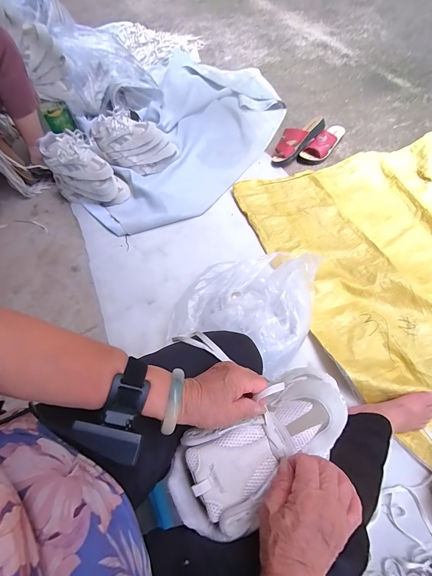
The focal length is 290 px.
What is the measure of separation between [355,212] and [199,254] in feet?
1.785

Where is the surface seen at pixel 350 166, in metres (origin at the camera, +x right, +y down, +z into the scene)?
(0.491, -0.443, 1.075)

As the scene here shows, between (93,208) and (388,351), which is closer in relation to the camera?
(388,351)

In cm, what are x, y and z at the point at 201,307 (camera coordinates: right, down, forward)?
(-3.5, 4.6, 71.0)

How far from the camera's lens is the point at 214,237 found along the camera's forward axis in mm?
979

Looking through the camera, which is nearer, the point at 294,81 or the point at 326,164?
the point at 326,164

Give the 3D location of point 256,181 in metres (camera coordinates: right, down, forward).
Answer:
(0.149, -0.388, 1.077)

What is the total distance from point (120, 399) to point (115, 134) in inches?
40.98

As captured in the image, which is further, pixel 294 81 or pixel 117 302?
pixel 294 81

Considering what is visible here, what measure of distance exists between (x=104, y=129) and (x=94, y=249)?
0.427 meters

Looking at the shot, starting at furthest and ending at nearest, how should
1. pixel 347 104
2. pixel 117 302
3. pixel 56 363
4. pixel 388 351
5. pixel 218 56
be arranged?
pixel 218 56
pixel 347 104
pixel 117 302
pixel 388 351
pixel 56 363

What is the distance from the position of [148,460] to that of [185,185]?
3.108 feet

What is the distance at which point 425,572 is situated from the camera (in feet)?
1.793

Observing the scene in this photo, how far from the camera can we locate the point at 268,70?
1501 mm

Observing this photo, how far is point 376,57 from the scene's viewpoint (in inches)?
59.66

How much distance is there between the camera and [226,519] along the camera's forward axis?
1.011ft

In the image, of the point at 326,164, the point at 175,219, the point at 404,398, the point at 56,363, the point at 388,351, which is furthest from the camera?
the point at 326,164

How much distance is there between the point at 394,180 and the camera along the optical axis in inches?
40.70

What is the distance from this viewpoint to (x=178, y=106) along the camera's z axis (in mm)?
1341

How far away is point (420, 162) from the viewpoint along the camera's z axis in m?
1.064

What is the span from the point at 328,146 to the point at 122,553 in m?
1.251

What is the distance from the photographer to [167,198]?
105.1 cm

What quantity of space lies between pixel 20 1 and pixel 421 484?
224.4cm
